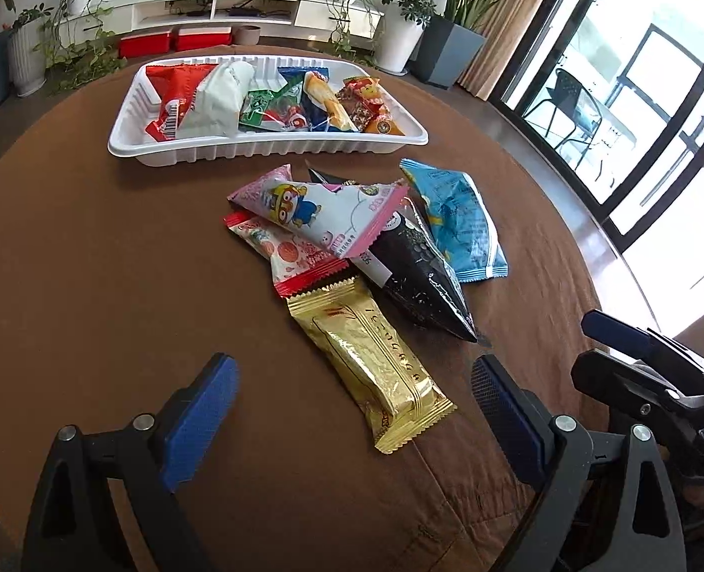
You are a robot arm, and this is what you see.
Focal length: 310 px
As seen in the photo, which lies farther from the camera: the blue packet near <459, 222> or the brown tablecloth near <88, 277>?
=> It's the blue packet.
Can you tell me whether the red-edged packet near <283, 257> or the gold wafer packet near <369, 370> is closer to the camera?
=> The gold wafer packet, I think.
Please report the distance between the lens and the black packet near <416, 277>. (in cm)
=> Around 17.2 centimeters.
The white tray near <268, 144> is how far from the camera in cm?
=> About 23.1 centimeters.
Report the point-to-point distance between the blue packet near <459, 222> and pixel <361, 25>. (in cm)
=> The distance is about 231.7 centimeters.
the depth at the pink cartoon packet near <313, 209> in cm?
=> Approximately 15.6 centimeters.
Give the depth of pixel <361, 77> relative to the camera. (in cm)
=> Somewhere near 32.4 centimeters.
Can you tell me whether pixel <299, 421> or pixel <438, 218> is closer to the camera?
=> Going with pixel <299, 421>.
